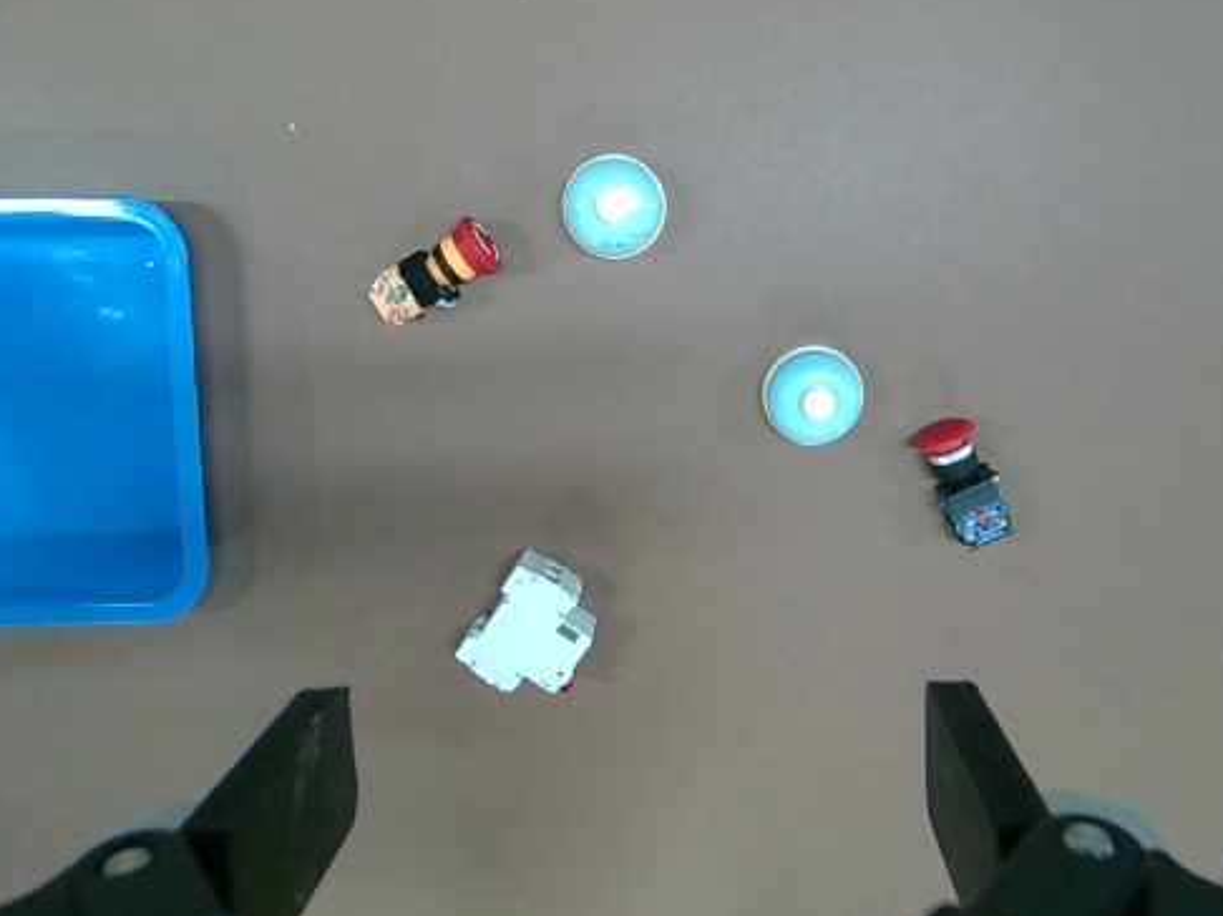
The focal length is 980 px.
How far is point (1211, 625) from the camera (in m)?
0.653
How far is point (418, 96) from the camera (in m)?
0.602
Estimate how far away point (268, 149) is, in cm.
60.3
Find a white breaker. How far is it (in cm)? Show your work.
Pixel: (529, 625)
Edge pixels: (498, 688), (574, 575)
Apparent size = √((574 − 498)² + (688 − 575)²) = 136 px
Actual size ≈ 8.3 cm
Depth = focal length × actual size / apparent size = 980 × 8.3 / 136 = 59.8 cm
